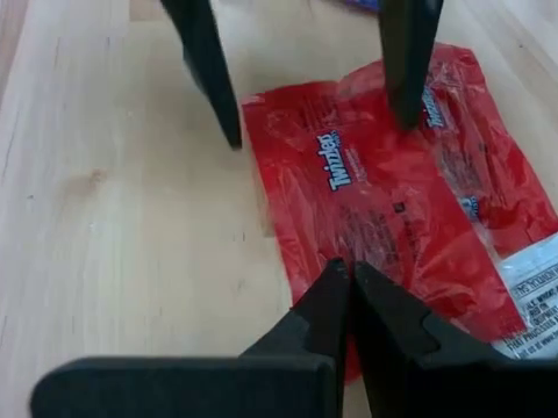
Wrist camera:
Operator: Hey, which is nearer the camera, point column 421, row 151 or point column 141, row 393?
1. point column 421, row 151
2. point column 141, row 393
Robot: 2. point column 141, row 393
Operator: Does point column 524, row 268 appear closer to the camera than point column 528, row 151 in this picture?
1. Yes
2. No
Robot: 1. Yes
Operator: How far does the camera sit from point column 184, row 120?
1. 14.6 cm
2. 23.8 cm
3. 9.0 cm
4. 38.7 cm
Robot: 1. 14.6 cm
